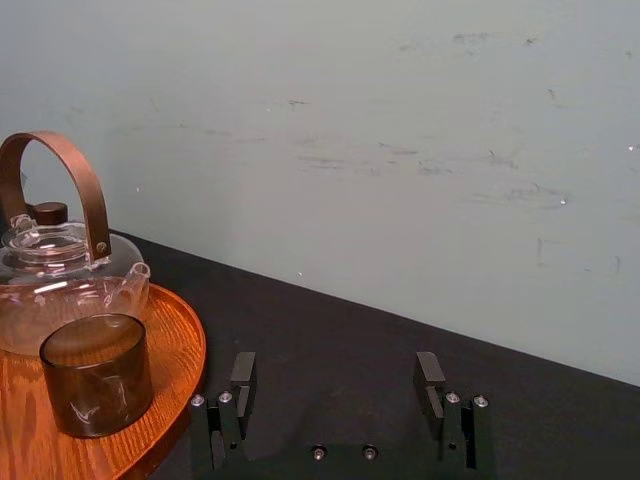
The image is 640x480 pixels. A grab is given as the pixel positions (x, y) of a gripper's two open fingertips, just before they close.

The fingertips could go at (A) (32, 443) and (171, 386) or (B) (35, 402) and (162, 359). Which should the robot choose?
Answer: B

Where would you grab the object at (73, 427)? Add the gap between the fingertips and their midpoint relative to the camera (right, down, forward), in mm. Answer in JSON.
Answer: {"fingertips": [[28, 393], [164, 355]], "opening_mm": 87, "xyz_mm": [-159, 92, 283]}

